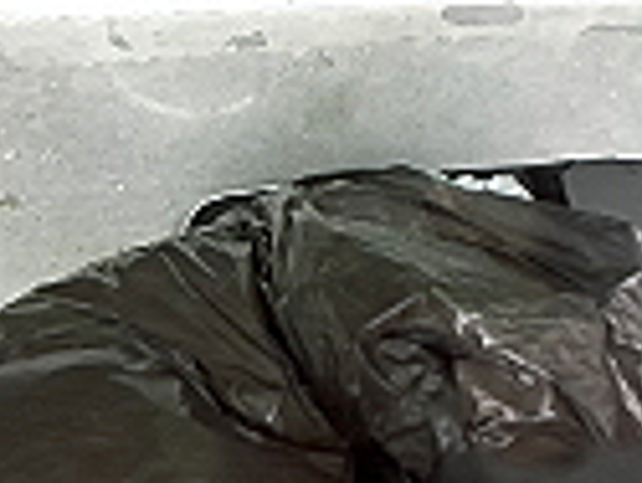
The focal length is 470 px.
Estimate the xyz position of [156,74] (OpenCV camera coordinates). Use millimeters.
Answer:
(-256, -260, 723)

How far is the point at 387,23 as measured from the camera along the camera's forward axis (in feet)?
2.640

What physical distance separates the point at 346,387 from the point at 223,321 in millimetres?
43

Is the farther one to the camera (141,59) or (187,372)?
(141,59)

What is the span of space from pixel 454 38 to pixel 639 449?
83.4cm

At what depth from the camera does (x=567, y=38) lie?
0.880 meters

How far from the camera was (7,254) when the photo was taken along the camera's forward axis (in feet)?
2.186

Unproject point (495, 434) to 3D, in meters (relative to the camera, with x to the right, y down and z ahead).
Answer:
(0.043, 0.048, 0.116)

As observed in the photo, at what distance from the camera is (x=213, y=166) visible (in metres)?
0.728

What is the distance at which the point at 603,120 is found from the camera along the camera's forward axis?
0.881m

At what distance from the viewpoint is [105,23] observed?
0.713m

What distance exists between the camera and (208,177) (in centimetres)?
72.5

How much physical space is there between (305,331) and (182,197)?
24.61 inches

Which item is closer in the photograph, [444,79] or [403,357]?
[403,357]

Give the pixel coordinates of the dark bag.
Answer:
(464, 295)

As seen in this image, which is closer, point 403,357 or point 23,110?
point 403,357

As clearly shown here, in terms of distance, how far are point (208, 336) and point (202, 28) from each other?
72.5 centimetres

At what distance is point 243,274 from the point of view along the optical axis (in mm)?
158
